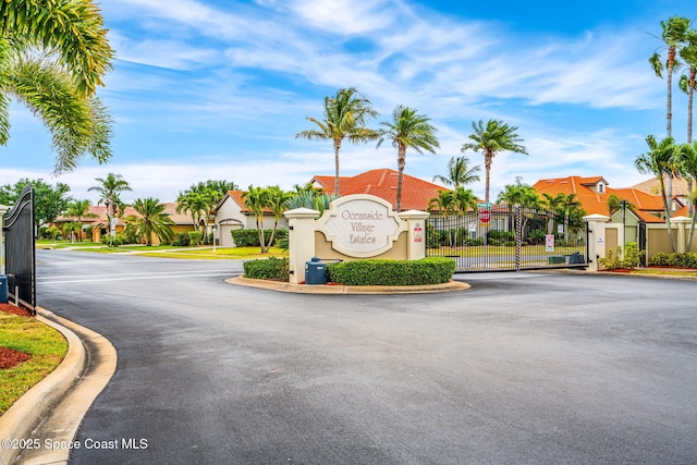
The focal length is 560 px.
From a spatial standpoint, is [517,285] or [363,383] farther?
[517,285]

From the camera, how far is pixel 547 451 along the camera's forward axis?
454 centimetres

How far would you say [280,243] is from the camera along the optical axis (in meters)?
21.2

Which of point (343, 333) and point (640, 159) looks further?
point (640, 159)

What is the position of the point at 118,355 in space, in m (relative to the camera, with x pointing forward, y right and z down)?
(8.09, -3.35, 1.79)

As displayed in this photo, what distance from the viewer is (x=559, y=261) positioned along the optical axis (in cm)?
2681

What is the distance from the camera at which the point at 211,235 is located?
208 ft

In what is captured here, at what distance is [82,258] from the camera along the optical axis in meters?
37.9

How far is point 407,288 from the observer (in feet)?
54.4

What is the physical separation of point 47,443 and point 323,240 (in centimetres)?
1424

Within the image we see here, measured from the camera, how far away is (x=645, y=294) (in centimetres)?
1573

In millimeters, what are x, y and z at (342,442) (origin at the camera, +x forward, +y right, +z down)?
(4699, -51, 1775)

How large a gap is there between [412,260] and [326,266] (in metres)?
2.76

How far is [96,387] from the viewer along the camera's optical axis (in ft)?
21.3

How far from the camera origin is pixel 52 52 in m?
8.88

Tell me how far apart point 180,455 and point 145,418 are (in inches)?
41.3

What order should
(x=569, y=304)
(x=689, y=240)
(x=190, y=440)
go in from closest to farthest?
(x=190, y=440) < (x=569, y=304) < (x=689, y=240)

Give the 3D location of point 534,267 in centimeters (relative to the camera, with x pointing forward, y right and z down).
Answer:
(2555, 852, 160)

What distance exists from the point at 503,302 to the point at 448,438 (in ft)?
31.2

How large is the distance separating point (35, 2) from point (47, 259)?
34108 mm

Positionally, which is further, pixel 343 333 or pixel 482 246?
pixel 482 246

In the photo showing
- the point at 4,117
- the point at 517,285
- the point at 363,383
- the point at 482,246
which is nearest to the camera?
the point at 363,383

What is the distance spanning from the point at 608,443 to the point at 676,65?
4328cm
